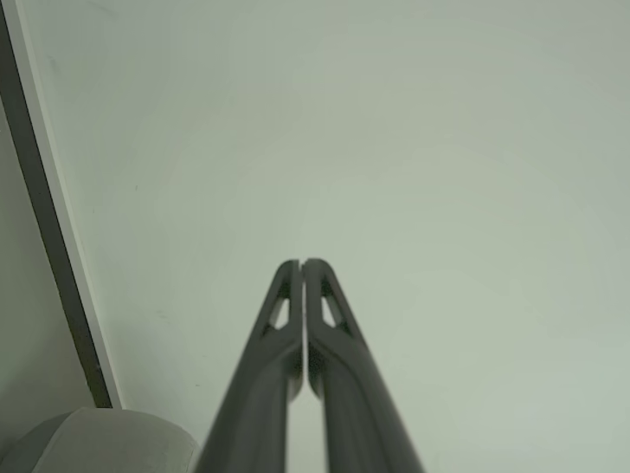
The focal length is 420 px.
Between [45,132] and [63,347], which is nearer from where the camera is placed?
[45,132]

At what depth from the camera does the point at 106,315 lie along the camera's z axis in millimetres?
847

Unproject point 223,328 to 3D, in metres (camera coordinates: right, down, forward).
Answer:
(-0.188, 0.192, 0.861)

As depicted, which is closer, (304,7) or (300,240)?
(304,7)

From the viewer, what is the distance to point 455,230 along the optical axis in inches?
29.90

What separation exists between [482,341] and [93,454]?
0.74 m

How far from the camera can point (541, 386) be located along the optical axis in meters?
0.94

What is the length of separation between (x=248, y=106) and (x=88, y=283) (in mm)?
476

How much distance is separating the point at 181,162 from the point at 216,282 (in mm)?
244

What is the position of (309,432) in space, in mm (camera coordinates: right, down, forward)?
(-11, 428, 909)

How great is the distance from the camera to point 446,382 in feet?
3.06

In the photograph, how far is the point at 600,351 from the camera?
2.902ft

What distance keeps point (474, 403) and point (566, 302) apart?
0.31m

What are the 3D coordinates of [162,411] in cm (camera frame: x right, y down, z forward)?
(-36.3, 41.7, 97.5)

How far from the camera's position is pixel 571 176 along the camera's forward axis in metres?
0.71

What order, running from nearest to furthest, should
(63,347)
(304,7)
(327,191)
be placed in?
1. (304,7)
2. (327,191)
3. (63,347)

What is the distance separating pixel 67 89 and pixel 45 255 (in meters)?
0.32

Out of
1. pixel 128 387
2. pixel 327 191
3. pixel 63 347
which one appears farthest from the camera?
pixel 128 387

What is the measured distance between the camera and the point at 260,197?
28.65 inches

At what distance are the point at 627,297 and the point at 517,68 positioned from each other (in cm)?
50.8

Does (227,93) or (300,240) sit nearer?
(227,93)

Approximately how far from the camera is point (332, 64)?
0.63 meters

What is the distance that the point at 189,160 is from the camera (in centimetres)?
69.5
